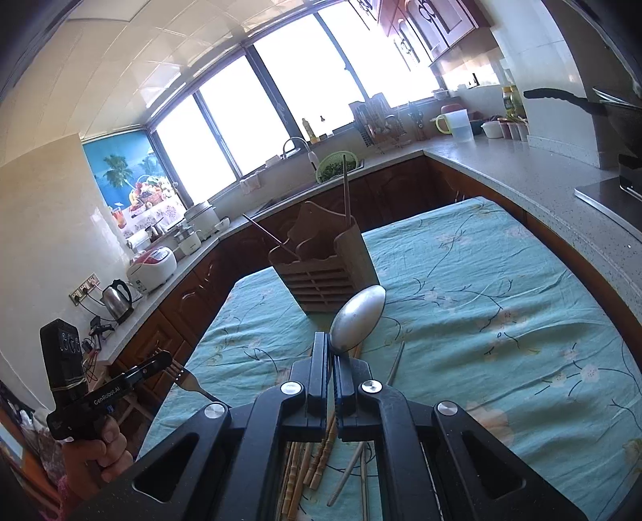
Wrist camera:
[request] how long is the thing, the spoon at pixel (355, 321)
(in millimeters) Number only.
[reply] 38
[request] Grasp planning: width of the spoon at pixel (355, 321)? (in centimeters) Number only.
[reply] 1.8
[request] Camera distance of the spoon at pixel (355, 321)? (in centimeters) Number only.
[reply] 10.6
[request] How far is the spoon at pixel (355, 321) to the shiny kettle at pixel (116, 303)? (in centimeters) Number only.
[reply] 155.7
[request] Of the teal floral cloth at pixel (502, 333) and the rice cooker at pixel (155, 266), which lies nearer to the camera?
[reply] teal floral cloth
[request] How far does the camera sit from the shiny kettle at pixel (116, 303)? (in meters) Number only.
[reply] 1.049
